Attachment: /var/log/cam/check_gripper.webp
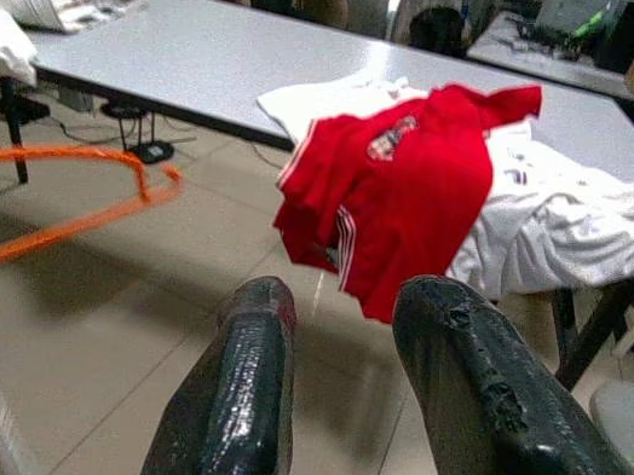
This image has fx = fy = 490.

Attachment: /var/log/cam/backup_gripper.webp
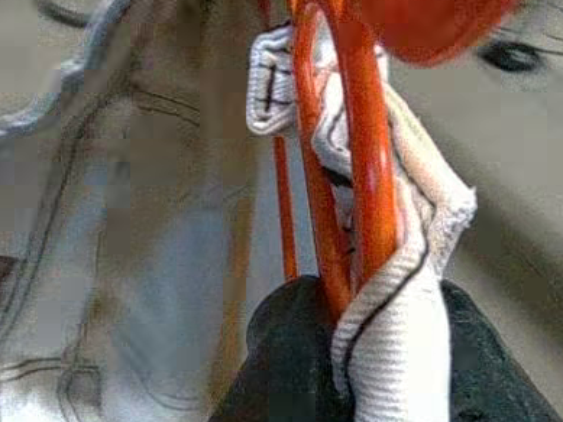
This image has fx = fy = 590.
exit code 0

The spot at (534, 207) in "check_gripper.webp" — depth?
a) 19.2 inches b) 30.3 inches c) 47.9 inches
a) 19.2 inches
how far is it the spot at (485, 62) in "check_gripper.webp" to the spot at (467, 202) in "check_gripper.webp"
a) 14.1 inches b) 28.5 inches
b) 28.5 inches
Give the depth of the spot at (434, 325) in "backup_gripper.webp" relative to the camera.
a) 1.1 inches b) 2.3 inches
b) 2.3 inches
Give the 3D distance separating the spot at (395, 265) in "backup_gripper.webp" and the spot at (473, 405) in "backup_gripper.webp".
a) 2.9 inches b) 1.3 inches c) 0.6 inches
c) 0.6 inches
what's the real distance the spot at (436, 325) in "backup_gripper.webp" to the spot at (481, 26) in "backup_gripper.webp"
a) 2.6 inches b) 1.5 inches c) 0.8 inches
b) 1.5 inches
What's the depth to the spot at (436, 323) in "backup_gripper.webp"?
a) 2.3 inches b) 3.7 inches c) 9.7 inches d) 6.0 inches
a) 2.3 inches
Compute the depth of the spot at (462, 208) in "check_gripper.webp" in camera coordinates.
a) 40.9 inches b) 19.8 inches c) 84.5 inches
b) 19.8 inches
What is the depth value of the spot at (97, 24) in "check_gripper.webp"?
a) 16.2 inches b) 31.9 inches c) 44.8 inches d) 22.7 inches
b) 31.9 inches
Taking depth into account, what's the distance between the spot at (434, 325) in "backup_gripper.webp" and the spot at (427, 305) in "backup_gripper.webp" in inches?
0.1 inches
